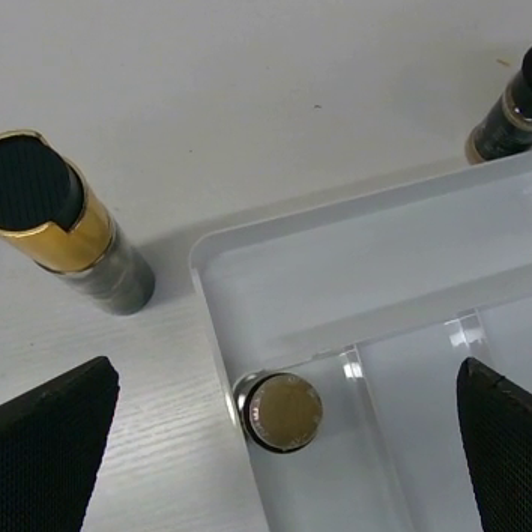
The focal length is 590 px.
**Say whether the tan-capped slim bottle at pixel [280, 409] is less than 10cm from the pincer tips. Answer in JSON.**
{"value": true}

**How far must the arm move sideways so the gripper is aligned with the white tray at pixel [427, 256] in cm? Answer in JSON. Positive means left.**
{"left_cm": -8.7}

**how far do the fingers have to go forward to get to the white tray at pixel [427, 256]
In cm, please. Answer in JSON.**
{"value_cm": 19.9}

